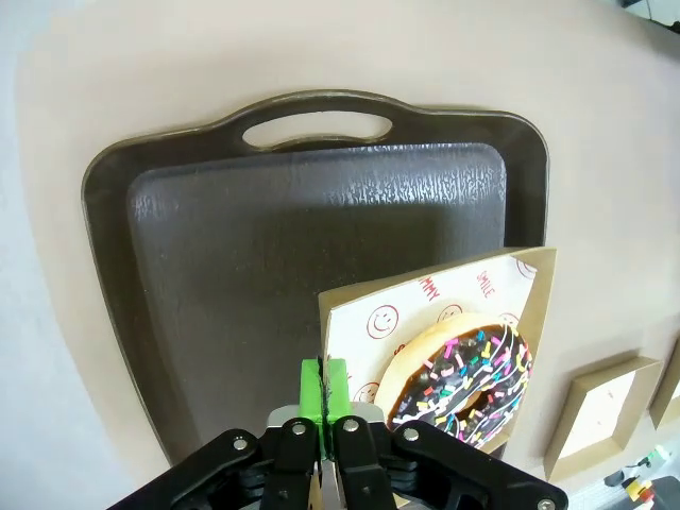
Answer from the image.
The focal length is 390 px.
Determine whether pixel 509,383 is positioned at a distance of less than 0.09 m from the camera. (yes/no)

no

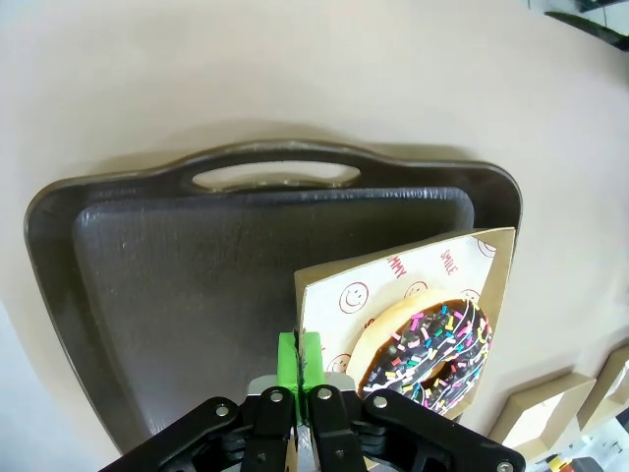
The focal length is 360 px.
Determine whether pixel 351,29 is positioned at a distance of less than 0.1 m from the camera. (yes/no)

no

